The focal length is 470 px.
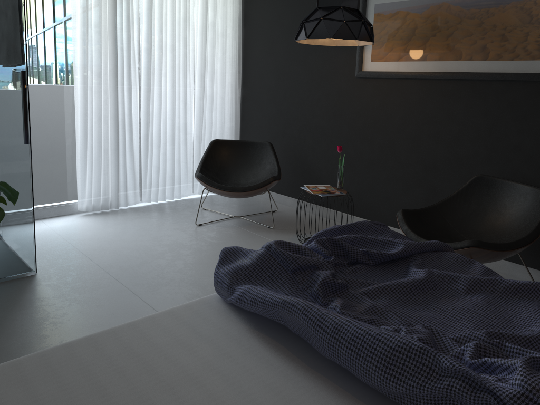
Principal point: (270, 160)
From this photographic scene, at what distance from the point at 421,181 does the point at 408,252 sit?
75.8 inches

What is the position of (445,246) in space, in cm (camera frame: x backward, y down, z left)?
(-196, 36, -74)

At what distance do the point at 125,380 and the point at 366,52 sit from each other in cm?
331

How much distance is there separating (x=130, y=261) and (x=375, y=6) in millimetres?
2765

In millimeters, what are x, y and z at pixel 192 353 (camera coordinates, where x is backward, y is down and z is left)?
(-1414, 585, 235)

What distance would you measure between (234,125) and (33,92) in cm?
206

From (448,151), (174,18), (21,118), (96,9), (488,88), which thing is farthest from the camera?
(174,18)

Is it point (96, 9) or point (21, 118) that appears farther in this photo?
point (96, 9)

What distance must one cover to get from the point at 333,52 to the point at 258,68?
106 centimetres

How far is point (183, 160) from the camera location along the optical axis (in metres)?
4.90

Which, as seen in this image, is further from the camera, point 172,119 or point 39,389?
point 172,119

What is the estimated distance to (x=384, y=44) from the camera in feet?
12.5

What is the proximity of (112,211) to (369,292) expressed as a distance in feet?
10.9

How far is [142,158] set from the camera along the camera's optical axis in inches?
181

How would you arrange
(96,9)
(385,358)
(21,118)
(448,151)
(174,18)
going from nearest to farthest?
(385,358) → (21,118) → (448,151) → (96,9) → (174,18)

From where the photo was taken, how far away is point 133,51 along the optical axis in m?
4.34

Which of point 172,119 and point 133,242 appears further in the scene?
point 172,119

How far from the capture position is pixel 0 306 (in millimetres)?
2540

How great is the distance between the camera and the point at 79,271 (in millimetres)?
3023

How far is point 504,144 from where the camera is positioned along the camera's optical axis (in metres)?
3.19

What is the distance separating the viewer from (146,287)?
284 cm

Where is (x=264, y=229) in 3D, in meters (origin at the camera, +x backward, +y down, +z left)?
(-4.05, 0.59, 0.04)

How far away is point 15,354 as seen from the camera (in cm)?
211
